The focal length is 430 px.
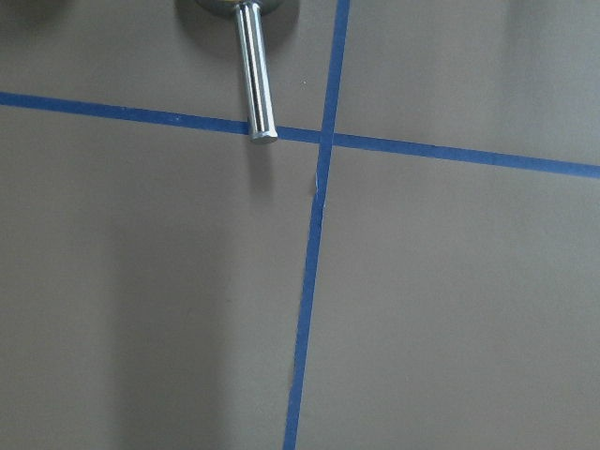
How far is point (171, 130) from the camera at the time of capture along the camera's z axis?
1.125 ft

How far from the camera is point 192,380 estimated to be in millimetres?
350

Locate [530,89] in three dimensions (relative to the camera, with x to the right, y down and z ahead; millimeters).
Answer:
(187, -109, 353)

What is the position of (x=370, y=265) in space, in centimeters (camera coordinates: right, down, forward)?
(5.7, 3.4, 35.2)

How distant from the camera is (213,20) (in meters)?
0.341

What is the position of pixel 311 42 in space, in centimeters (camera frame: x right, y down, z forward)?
(0.8, -14.4, 34.5)

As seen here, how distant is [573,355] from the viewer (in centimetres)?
36.1

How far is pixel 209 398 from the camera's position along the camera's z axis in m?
0.351

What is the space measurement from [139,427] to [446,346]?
0.258 metres

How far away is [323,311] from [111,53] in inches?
10.42

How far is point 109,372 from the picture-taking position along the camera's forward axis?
347 mm

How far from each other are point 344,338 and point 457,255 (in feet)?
0.378

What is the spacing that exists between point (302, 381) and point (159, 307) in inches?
5.09

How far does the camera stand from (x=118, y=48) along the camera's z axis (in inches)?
13.37

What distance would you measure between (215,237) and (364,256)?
0.397 ft

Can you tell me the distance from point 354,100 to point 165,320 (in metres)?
0.232

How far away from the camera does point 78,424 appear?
34.7cm

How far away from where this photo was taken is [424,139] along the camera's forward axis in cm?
35.1
